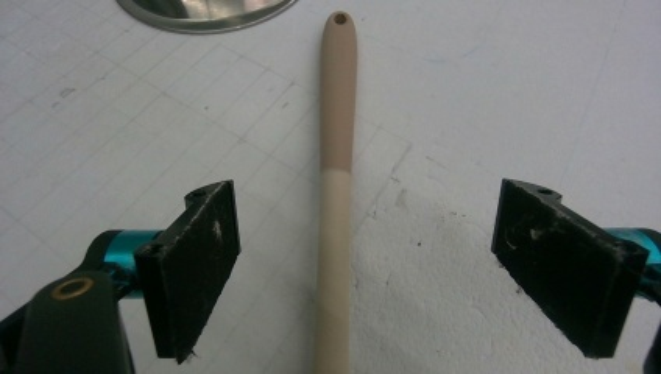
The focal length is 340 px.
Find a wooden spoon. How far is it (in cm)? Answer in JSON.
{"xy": [339, 156], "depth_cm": 16.5}
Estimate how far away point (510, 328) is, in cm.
14.2
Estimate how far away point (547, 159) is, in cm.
17.9
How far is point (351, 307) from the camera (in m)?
0.14
